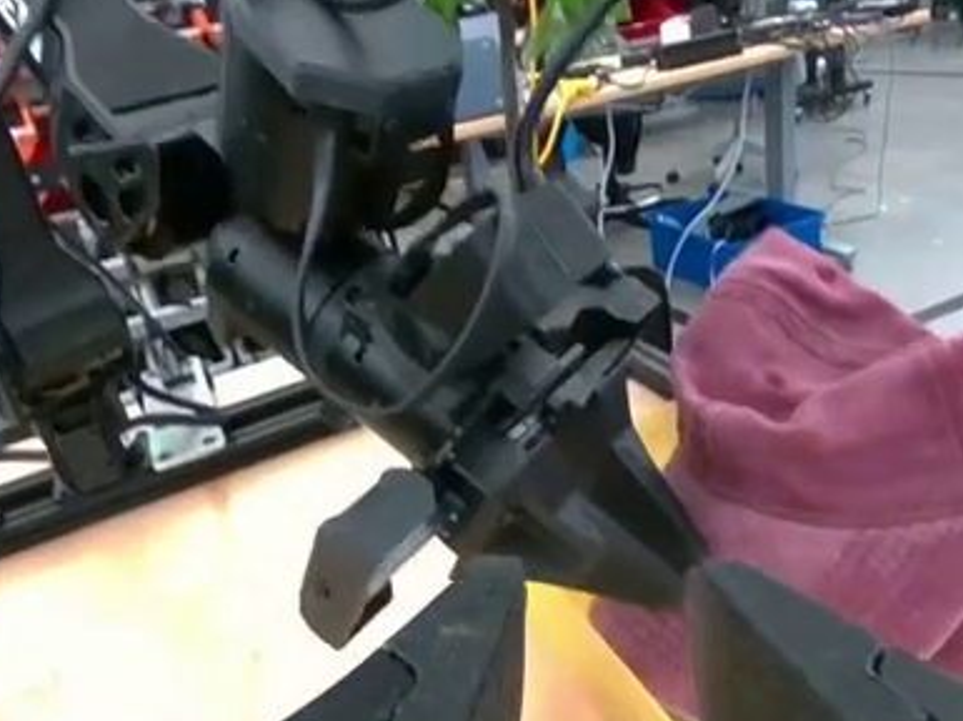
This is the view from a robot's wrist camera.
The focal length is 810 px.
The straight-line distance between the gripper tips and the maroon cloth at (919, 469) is 0.17 m.
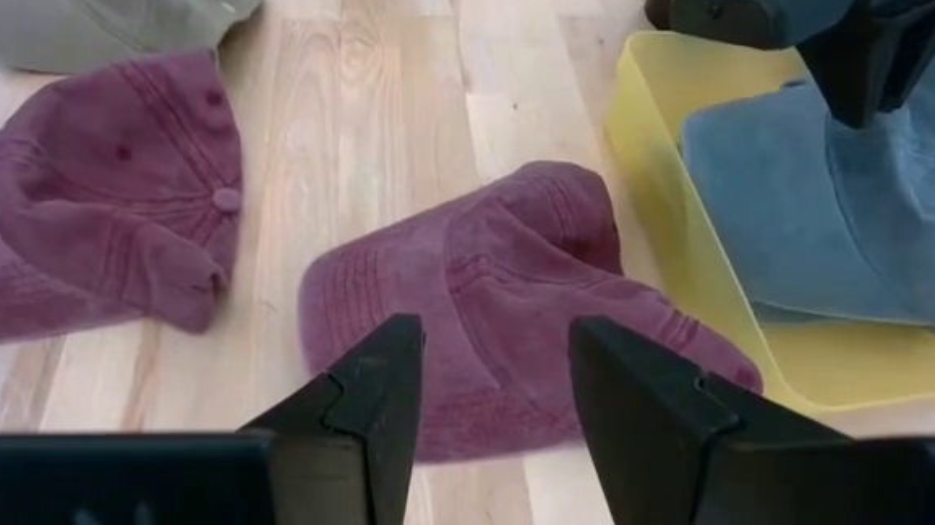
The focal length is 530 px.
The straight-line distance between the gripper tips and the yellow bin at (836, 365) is 0.30 m.
